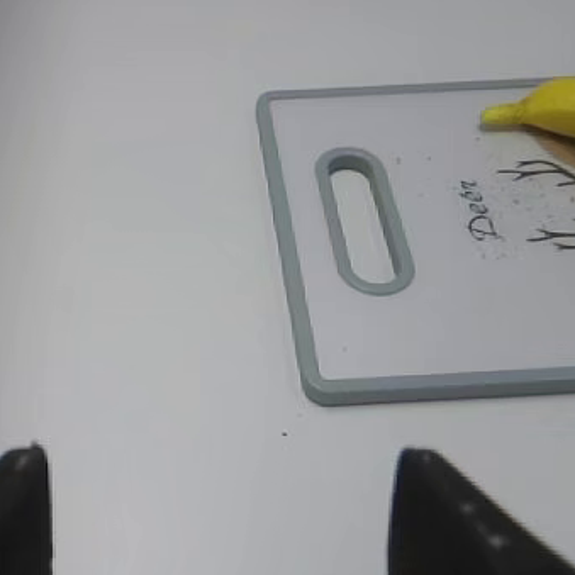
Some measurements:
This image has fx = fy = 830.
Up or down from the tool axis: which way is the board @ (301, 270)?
Down.
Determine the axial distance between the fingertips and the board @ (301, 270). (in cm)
31.2 centimeters.
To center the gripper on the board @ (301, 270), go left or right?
Right.
